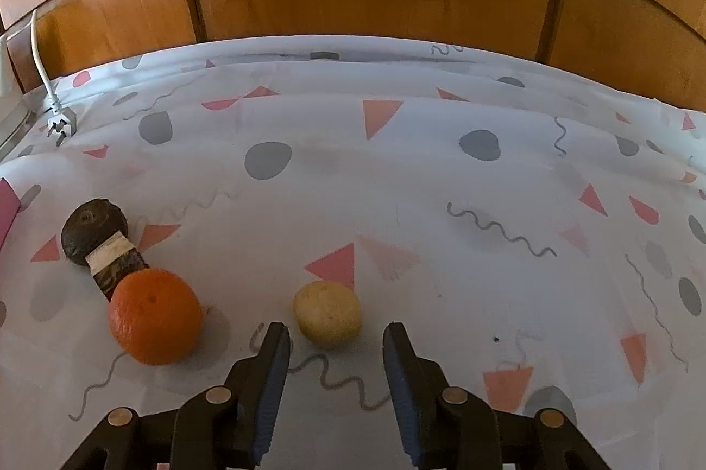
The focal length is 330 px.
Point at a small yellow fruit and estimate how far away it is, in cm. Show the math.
Position in the image: (326, 308)
Edges: (317, 281), (340, 345)
Size in pixels = sqrt((340 - 317)^2 + (345 - 281)^2) = 68 px
Real size ≈ 2.6 cm
Depth = focal length * real size / size in pixels = 330 * 2.6 / 68 = 12.6 cm
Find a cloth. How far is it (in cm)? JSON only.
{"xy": [555, 242], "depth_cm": 15.7}
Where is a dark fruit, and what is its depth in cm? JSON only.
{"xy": [96, 220], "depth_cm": 14.6}
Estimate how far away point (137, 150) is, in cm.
21.1
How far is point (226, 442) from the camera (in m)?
0.062
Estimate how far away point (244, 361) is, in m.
0.093
